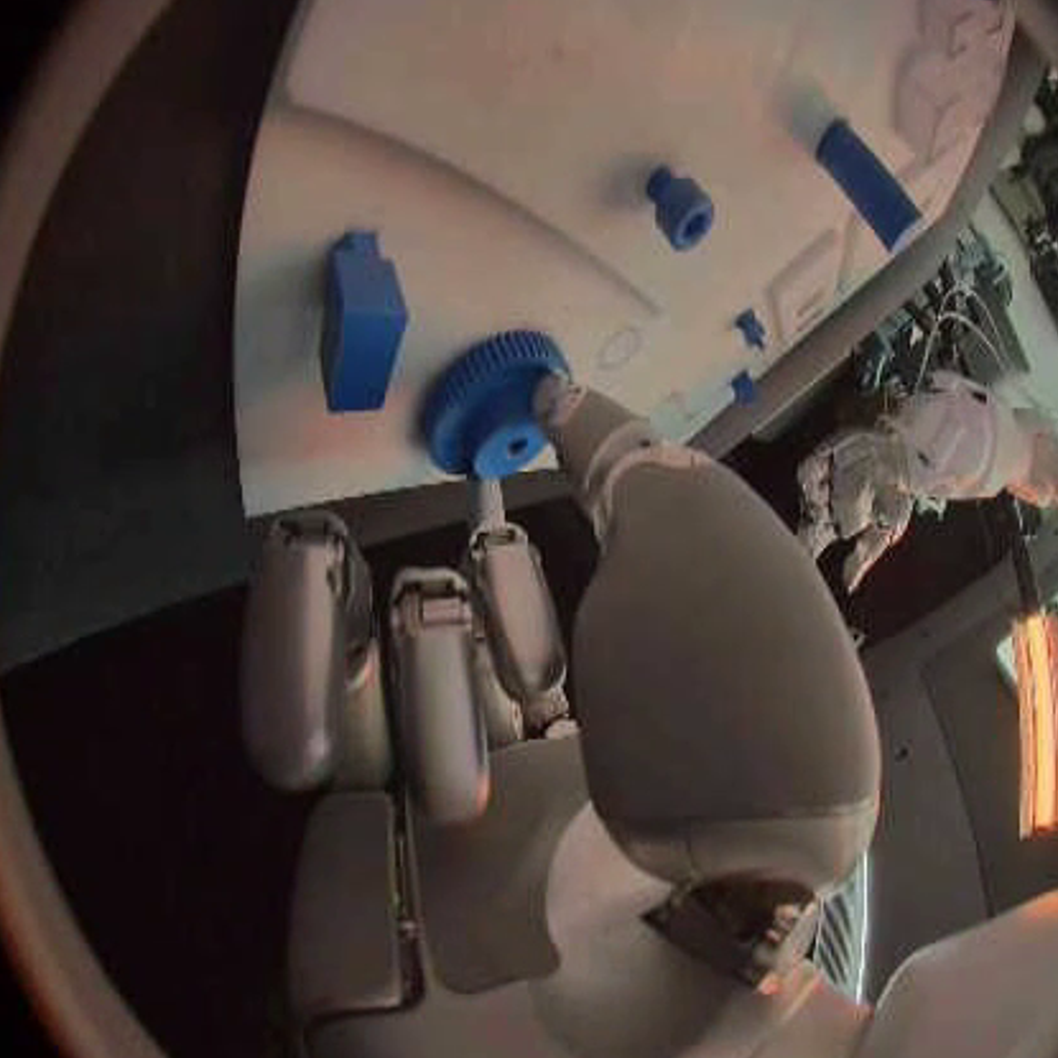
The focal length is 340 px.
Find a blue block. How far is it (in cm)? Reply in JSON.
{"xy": [363, 317], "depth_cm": 4.7}
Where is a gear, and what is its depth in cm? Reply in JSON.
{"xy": [498, 398], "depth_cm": 10.9}
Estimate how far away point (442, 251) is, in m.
0.068
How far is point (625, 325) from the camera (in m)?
0.135
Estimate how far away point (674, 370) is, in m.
0.202
